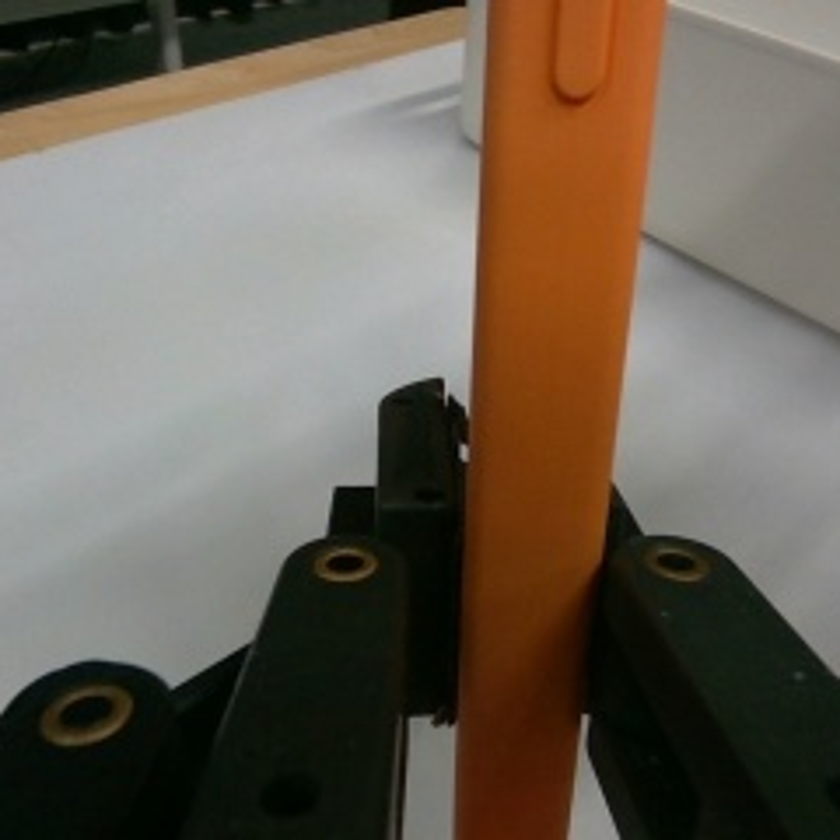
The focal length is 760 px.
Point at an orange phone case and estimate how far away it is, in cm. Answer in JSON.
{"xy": [572, 47], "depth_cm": 5.9}
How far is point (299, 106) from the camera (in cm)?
42.1
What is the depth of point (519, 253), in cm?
6.6
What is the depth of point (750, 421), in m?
0.264
